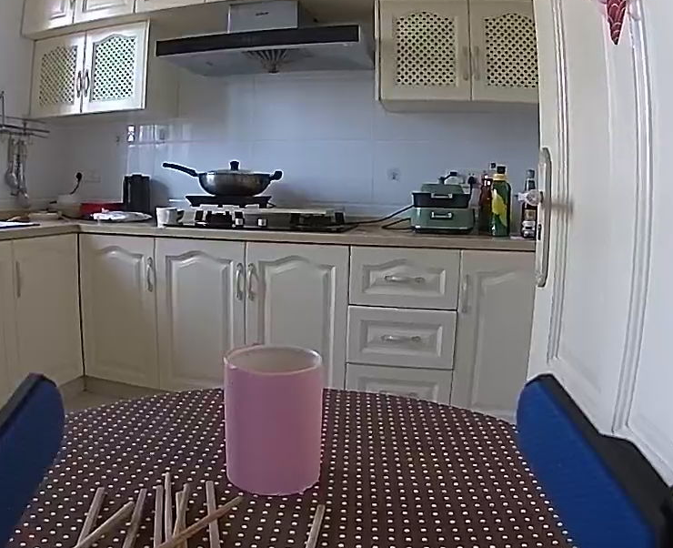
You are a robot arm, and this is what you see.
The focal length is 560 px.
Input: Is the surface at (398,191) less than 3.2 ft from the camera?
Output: no
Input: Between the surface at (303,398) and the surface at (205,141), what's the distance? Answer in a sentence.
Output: Measured in 3D, the distance from the surface at (303,398) to the surface at (205,141) is 7.5 ft.
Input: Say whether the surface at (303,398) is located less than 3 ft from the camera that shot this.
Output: yes
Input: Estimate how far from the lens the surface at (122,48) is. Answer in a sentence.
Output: The z-distance from the camera to the surface at (122,48) is 7.5 ft.
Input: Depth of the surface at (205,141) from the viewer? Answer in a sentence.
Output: From the viewpoint of this photo, the surface at (205,141) is 8.2 ft away.
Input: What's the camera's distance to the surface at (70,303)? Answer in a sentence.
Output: The depth of the surface at (70,303) is 7.1 ft.
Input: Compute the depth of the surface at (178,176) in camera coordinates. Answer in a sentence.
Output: In camera coordinates, the surface at (178,176) has a depth of 8.4 ft.
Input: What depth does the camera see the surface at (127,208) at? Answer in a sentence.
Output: The camera is separated from the surface at (127,208) by 8.3 ft.
